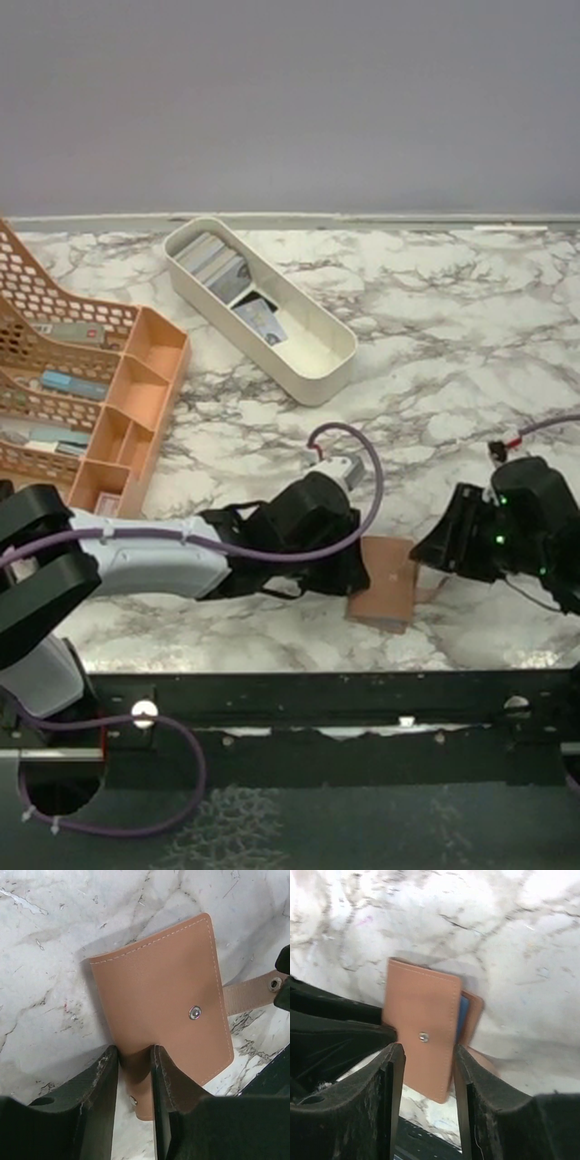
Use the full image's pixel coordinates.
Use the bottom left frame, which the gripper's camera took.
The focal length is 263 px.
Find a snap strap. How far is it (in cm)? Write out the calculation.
Pixel: (246, 995)
Edges: (252, 979), (261, 1006)
Span in the image = sqrt((261 - 252)^2 + (1006 - 979)^2) = 28 px
Actual span ≈ 1.8 cm
Distance = focal length * actual span / span in the image = 263 * 1.8 / 28 = 16.9 cm
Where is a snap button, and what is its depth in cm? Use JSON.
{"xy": [195, 1012], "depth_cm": 15.5}
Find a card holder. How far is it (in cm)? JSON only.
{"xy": [162, 991], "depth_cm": 14.0}
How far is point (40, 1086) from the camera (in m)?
0.136
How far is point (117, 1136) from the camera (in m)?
0.171
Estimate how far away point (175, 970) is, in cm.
14.1
